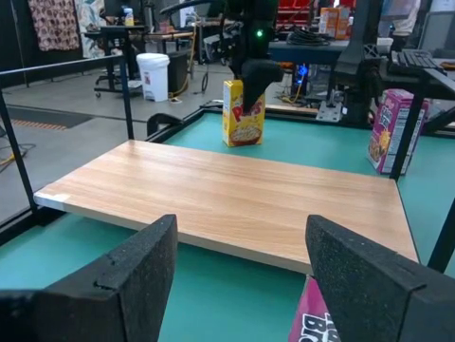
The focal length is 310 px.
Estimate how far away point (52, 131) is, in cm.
288.6
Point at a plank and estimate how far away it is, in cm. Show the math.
Position in the image: (243, 199)
Edges: (55, 181), (409, 235)
Apparent size = √((409 - 55)² + (235 - 181)²) = 358 px
Physical size ≈ 40.0 cm
Depth = focal length · physical size / apparent size = 310 · 40.0 / 358 = 34.6 cm
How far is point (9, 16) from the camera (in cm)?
387.2
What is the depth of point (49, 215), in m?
0.39
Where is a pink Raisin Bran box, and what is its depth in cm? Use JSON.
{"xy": [396, 100], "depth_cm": 43.5}
